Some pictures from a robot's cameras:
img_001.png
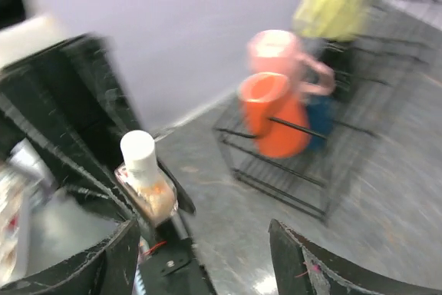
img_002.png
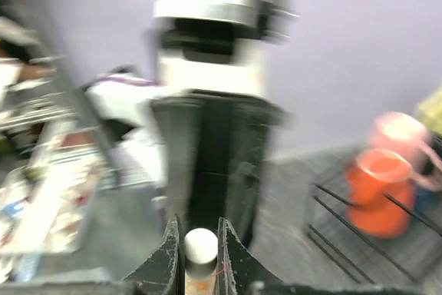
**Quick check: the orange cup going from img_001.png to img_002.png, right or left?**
right

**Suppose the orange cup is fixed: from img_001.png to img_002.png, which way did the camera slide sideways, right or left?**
left

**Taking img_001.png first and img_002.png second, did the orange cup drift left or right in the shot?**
right

